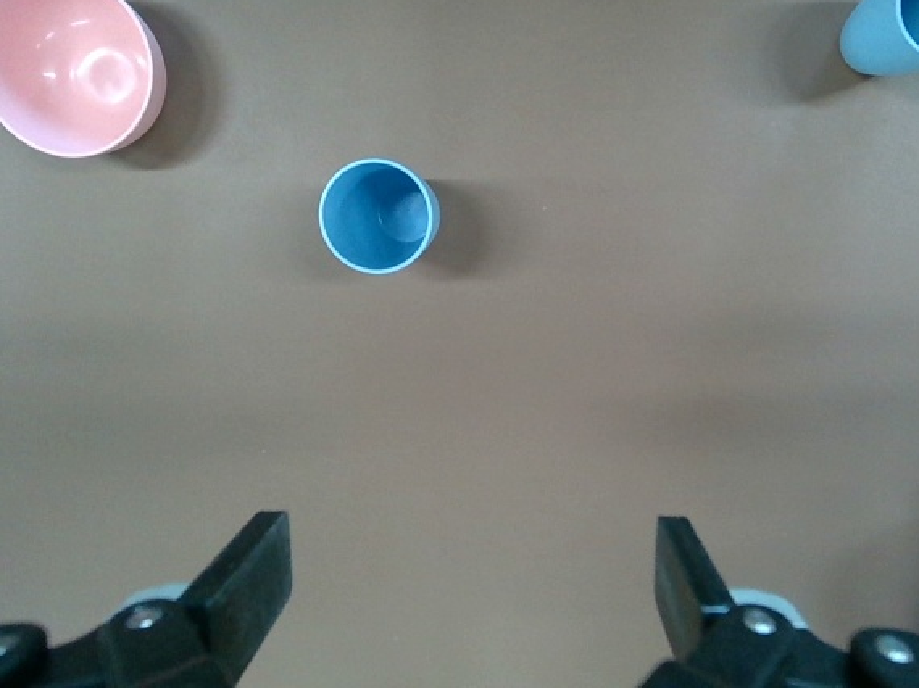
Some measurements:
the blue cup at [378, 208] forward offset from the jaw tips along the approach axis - 14.8 inches
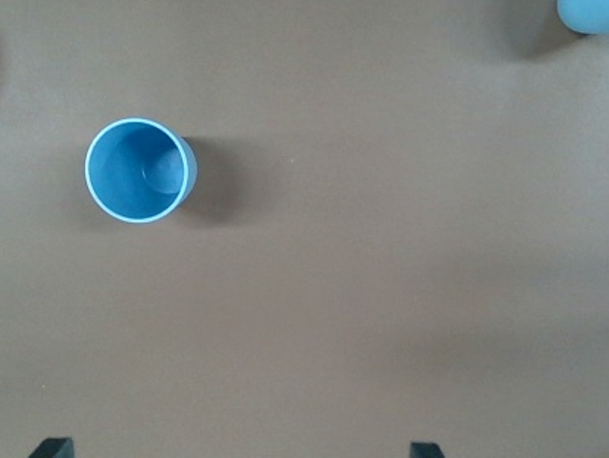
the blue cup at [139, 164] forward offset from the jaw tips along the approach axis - 14.7 inches
